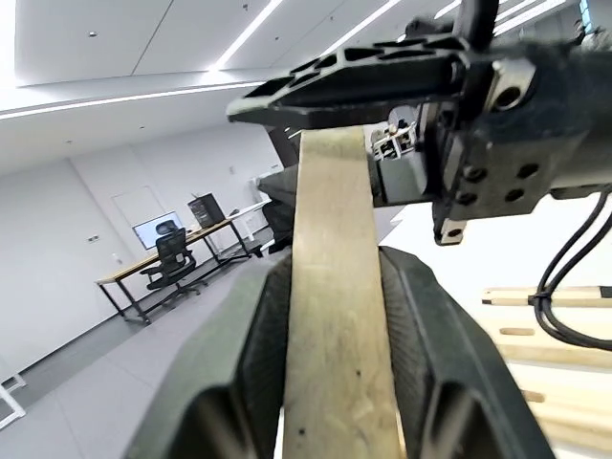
Question: Distance of pixel (541, 381) from camera < 100 millimetres? Answer yes or no.
Answer: no

Question: what is distance between pixel (541, 381) and pixel (378, 297)
I need it in millimetres.
Answer: I get 262 millimetres.

Question: Pixel (378, 297) closer than pixel (536, 168)? Answer yes or no.
Answer: yes

Question: Checking: how far is pixel (354, 325) from my camera right now (millimetres)?
Answer: It's roughly 78 millimetres from the lens.

Question: How much distance separates the camera from pixel (287, 267) (millimetres)?
Answer: 88 millimetres from the camera.

